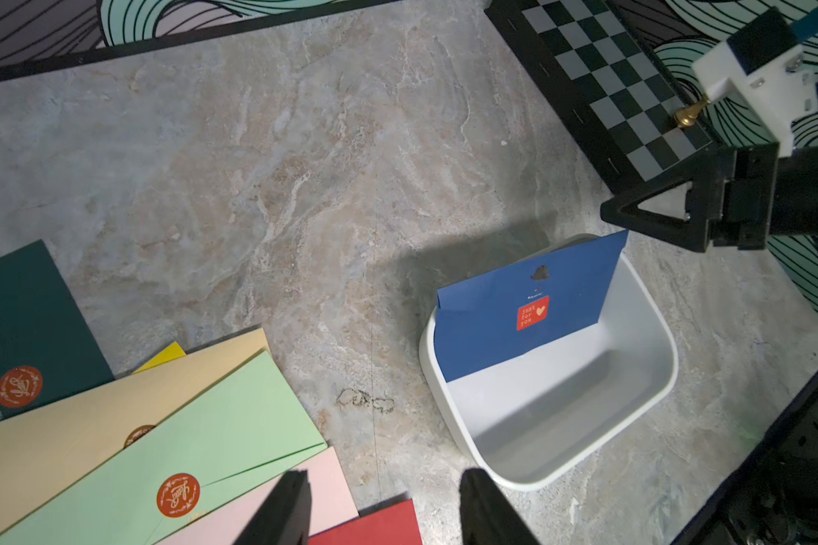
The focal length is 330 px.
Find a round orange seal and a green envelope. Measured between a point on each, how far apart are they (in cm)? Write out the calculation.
Round orange seal: at (20, 383), depth ≈ 26.0 cm
Green envelope: at (243, 431), depth ≈ 28.1 cm
Gap in the image plane ≈ 17.6 cm
Depth gap = 28.1 − 26.0 = 2.1 cm
Straight-line distance = √(gap in the image plane² + depth gap²) = √(17.6² + 2.1²) = 17.7 cm
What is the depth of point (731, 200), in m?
0.227
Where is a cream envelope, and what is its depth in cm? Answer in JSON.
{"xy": [26, 455], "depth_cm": 25.4}
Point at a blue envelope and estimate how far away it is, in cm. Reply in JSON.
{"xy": [515, 308], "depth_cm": 30.6}
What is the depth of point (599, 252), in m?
0.316
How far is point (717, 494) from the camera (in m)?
0.358
